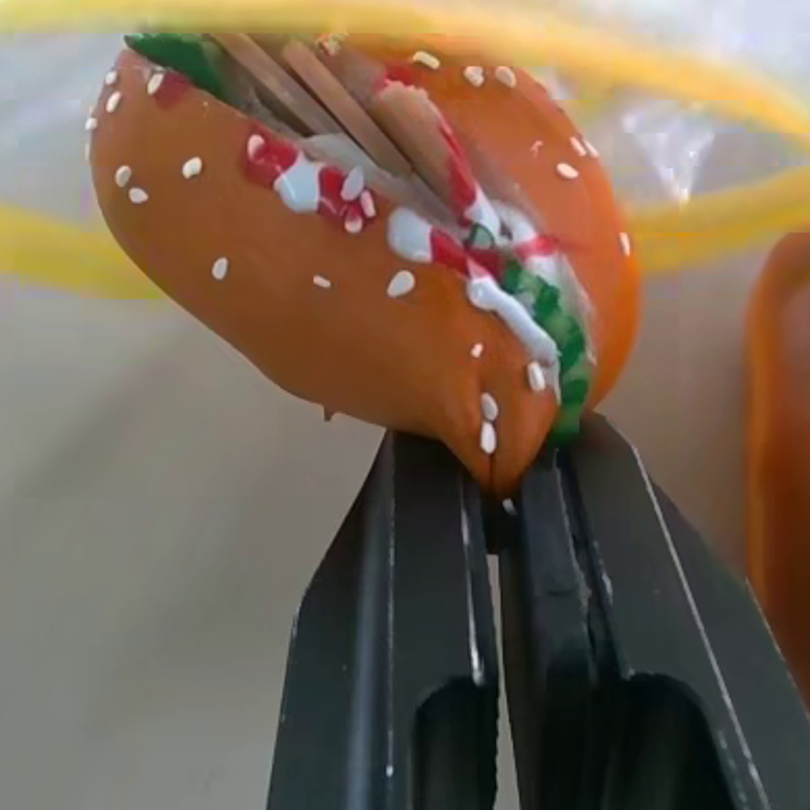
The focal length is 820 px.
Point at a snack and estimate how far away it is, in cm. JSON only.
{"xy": [379, 212], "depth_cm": 7.5}
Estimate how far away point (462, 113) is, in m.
0.081
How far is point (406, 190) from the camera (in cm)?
7.6
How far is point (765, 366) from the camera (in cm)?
11.0
